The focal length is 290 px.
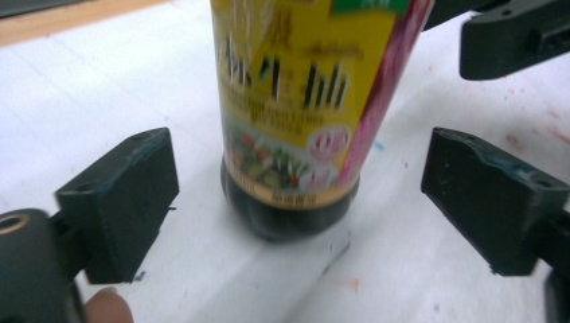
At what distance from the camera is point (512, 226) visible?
6.6 centimetres

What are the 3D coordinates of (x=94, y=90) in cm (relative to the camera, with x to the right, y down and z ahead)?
(-15.8, -5.9, 24.0)

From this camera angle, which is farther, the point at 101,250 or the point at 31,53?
the point at 31,53

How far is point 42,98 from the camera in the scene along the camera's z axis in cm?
19.9

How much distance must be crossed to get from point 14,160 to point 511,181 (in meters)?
0.212

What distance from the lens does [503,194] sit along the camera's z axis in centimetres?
6.8

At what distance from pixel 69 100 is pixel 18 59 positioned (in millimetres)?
53

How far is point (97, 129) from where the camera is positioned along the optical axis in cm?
20.5

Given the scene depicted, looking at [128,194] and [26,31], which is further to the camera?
[26,31]

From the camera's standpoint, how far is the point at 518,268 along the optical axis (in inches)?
2.66

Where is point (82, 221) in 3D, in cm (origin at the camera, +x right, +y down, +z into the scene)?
(-4.2, 1.2, 6.1)

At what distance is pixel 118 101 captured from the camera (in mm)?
247

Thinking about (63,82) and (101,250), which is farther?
(63,82)

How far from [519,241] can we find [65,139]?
0.227 metres

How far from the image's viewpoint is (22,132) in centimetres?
16.9

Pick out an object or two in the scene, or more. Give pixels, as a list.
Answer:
- small red round seal (330,143)
- bottle (303,115)

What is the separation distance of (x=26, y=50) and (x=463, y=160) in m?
0.313

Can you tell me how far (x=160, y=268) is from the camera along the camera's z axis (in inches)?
5.88
